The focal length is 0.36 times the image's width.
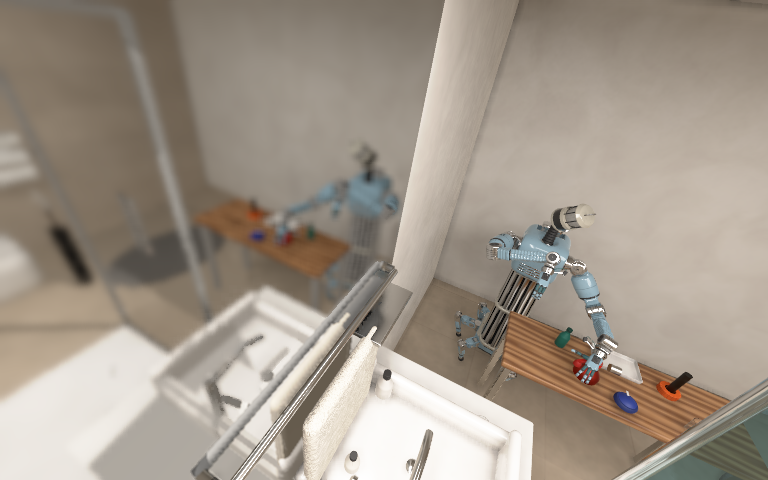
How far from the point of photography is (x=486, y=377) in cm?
226.5

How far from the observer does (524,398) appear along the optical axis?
91.18 inches

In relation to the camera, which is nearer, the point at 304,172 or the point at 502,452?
the point at 304,172

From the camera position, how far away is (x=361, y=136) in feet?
1.89

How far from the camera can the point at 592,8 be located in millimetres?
1857

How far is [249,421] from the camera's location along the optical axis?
577mm

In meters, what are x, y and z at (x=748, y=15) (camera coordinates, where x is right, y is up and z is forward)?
(1.976, 1.217, 1.614)

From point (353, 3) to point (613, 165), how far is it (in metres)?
2.47

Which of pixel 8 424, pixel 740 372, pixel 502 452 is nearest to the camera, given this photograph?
pixel 8 424

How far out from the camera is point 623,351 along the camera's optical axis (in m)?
2.79

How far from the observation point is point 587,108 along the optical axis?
6.859ft

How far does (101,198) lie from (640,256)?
3.12 m

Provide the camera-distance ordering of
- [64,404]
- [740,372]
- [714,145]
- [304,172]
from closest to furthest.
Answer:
[64,404] → [304,172] → [714,145] → [740,372]

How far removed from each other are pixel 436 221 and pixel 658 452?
156.5cm

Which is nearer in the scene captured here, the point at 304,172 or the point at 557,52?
the point at 304,172

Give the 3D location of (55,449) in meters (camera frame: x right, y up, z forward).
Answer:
(-0.297, -0.190, 0.269)

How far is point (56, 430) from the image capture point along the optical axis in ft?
0.87

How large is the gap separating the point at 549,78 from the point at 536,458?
8.537ft

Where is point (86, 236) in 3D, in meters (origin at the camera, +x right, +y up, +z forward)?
(-0.233, 0.003, 0.234)

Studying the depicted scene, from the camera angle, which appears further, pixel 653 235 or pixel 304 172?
pixel 653 235

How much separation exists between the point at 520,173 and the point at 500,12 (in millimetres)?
1223

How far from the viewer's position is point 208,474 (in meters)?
0.51

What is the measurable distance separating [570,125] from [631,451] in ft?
7.75
